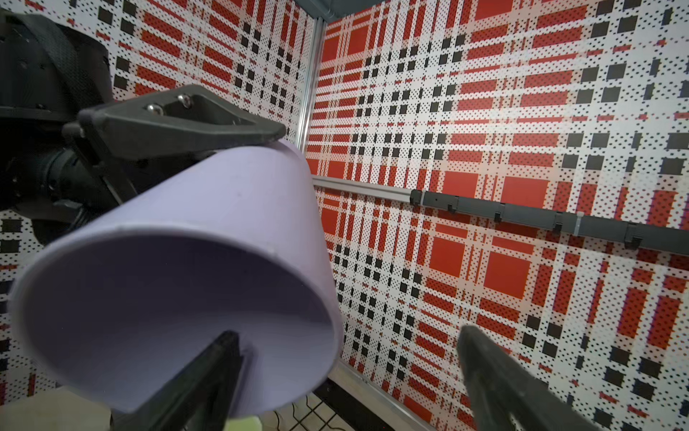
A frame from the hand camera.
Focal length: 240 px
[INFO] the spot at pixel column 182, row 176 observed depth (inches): 3.2
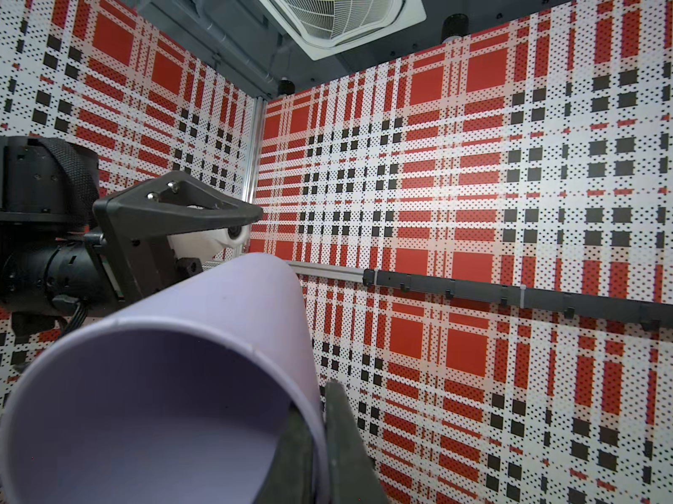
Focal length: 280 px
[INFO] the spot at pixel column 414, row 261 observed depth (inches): 24.3
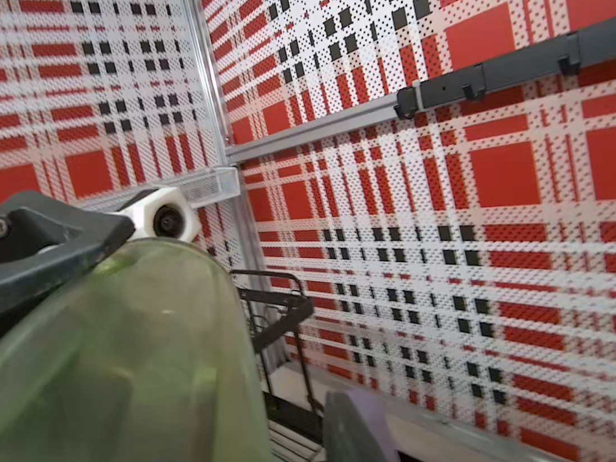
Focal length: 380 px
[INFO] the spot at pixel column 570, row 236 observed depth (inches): 18.4
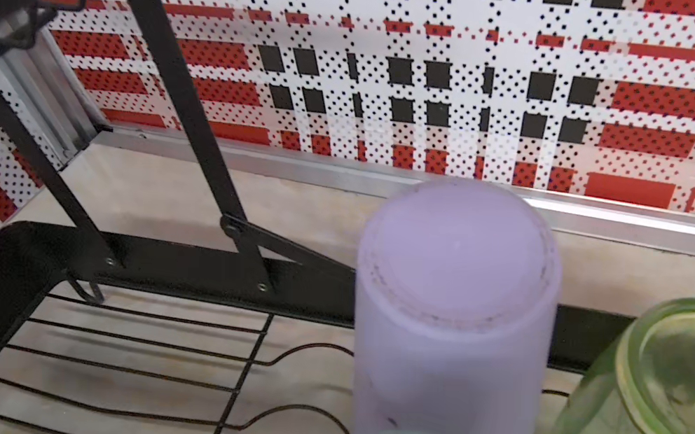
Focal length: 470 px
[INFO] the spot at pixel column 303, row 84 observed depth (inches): 16.8
